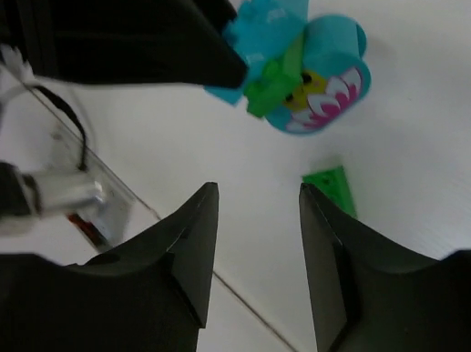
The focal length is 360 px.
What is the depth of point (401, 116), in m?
0.271
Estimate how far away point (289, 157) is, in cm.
32.9
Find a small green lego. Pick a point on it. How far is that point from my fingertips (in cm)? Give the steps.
Where the fingertips would meet: pixel (258, 190), depth ≈ 14.9 cm
Small green lego: pixel (265, 93), depth ≈ 16.0 cm
Ahead = object depth - fingertip depth = 16.0 - 14.9 = 1.1 cm
Right of the fingertips ≈ 0.3 cm
Down from the fingertips ≈ -4.2 cm
Distance = √(ahead² + right² + down²) = √(1.1² + 0.3² + (-4.2)²) = 4.4 cm
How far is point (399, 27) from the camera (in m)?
0.265
